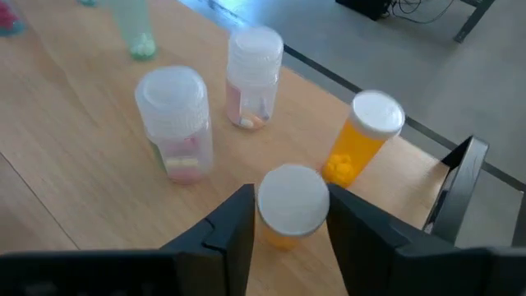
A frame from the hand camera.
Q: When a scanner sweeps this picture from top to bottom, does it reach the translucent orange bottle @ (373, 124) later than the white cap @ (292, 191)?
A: no
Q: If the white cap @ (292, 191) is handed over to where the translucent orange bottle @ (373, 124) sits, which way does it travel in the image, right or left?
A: right
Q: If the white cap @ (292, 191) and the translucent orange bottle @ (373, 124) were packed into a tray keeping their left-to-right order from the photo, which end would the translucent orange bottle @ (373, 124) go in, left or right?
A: right
